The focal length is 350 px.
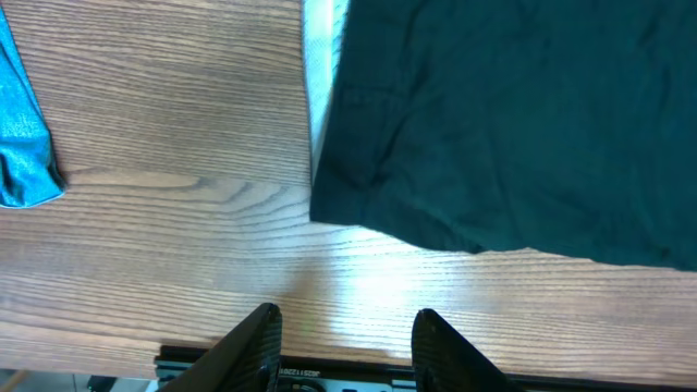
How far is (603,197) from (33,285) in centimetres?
54.2

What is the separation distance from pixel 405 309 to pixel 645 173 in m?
0.240

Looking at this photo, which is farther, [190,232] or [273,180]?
[190,232]

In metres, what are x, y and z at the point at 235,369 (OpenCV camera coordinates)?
(-0.020, 0.030, 0.062)

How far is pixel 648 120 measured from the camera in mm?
271

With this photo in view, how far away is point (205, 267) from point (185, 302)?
0.171ft

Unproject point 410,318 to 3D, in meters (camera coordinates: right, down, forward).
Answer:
(0.062, 0.125, 0.362)

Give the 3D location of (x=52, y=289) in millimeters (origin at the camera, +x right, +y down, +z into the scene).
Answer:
(-297, 92, 350)

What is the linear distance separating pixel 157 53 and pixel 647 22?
1.135 feet

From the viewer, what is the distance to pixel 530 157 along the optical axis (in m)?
0.285

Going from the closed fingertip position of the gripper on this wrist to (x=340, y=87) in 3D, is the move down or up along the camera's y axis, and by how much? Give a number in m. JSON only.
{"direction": "up", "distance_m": 0.115}

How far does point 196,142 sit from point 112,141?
6.8 cm

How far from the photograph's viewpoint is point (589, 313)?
35.7 cm

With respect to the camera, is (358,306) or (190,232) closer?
(190,232)

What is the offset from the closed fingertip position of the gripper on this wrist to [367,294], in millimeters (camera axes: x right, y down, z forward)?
(19, 63, 254)

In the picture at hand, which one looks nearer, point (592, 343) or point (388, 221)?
point (388, 221)

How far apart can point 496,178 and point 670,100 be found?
0.448ft

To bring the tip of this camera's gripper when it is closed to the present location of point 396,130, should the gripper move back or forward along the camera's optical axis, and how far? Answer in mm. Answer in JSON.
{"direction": "forward", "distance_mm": 182}

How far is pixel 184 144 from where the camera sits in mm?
284

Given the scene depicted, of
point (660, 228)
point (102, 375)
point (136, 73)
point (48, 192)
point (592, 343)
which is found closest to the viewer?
point (136, 73)

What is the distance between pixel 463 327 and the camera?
36.7cm

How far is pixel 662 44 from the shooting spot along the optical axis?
0.811ft

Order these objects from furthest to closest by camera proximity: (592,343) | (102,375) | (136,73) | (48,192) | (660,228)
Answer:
(102,375)
(592,343)
(660,228)
(48,192)
(136,73)

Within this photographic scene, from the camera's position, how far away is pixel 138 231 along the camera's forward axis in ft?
1.049

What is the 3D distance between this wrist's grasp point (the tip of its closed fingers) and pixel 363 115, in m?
0.202

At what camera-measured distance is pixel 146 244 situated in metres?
0.326

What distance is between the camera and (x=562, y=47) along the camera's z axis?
0.250 meters
